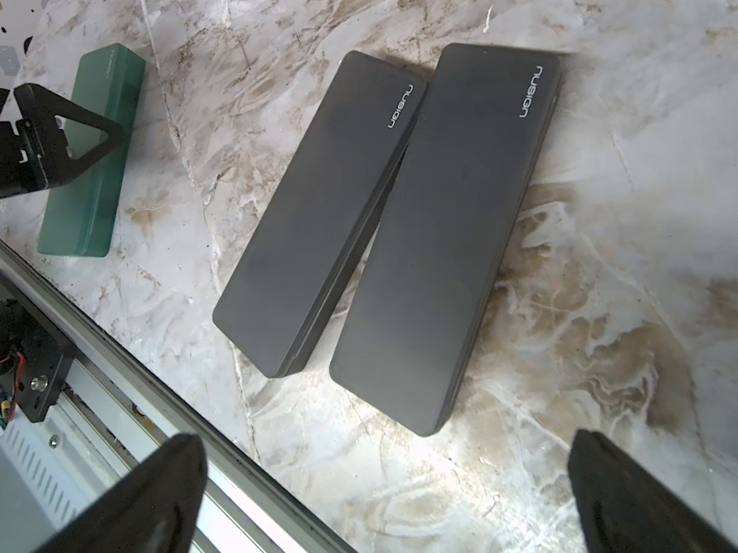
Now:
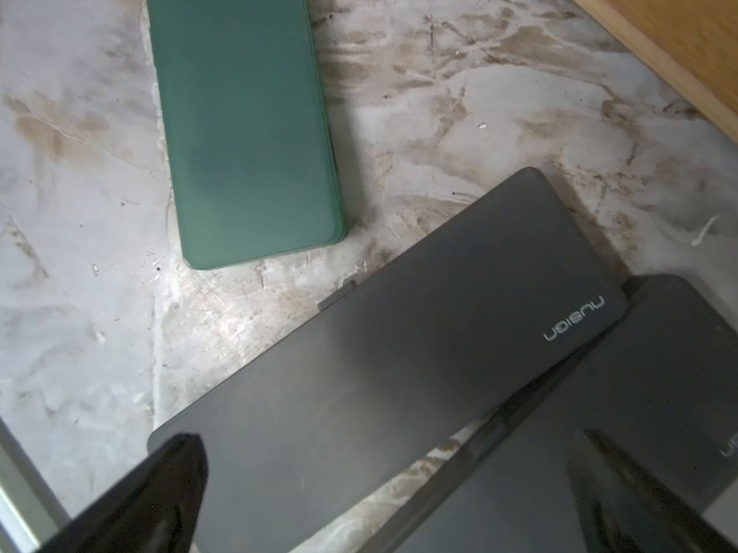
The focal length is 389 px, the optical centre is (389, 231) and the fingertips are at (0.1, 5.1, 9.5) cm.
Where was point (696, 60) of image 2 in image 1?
out of view
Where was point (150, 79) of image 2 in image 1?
[180, 157]
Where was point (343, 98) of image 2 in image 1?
[266, 101]
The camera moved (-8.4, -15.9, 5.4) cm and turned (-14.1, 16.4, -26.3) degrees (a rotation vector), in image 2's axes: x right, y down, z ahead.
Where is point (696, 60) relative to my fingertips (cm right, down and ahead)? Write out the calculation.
Same point in image 1: out of view, so can't triangulate
Estimated depth ≈ 16.2 cm
Right of the camera ≈ 12.8 cm
Down from the camera ≈ -6.6 cm
Offset = (right, down, depth) − fingertips = (12.8, -6.6, 16.2) − (0.1, 5.1, 9.5) = (12.7, -11.7, 6.7) cm
Between the fingers? no
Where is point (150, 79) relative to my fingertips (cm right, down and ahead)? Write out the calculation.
Same point in image 1: (180, 157)
Lens distortion: small
Without the rotation = (180, 157) rotated by (14.1, -16.4, 26.3) degrees = (74, -131)
Disparity in y = -131 − 79 = -210 px
Pixels from centre = -131 − 231 = -362 px
Depth = (focal length × move down − pixels from centre × move ahead) / disparity = (389 × (-15.9) − (-362) × 5.4) / (-210) = (-6185.1 − (-1954.8)) / (-210) = -4230.3 / (-210) = 20.1 cm
Right of the camera ≈ -12.3 cm
Down from the camera ≈ -7.3 cm
Offset = (right, down, depth) − fingertips = (-12.3, -7.3, 20.1) − (0.1, 5.1, 9.5) = (-12.4, -12.4, 10.6) cm
Between the fingers? no
